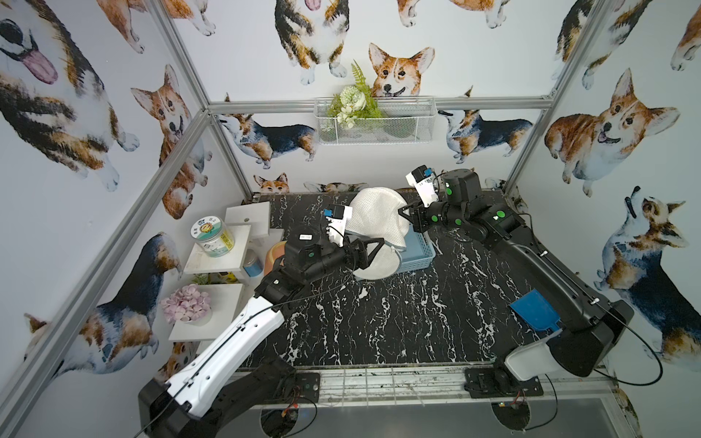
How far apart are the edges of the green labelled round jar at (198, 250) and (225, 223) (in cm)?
9.9
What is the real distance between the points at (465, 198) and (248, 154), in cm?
91.2
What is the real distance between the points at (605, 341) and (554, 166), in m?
0.712
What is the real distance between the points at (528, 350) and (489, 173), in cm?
82.1
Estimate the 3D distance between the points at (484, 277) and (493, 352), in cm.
24.4
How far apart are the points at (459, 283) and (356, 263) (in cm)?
51.3
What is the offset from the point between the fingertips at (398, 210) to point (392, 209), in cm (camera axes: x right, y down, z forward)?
-1.8, -0.3, -1.4
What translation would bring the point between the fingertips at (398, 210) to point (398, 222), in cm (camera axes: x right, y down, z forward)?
0.1, 3.1, 0.8
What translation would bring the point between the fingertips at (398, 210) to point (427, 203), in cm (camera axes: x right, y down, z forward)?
5.5, -1.6, -9.4
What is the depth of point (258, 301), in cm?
49.3
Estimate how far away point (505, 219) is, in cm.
50.8
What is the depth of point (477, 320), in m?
0.875
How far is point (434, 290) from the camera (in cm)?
93.6
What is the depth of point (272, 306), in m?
0.487
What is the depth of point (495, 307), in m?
0.896
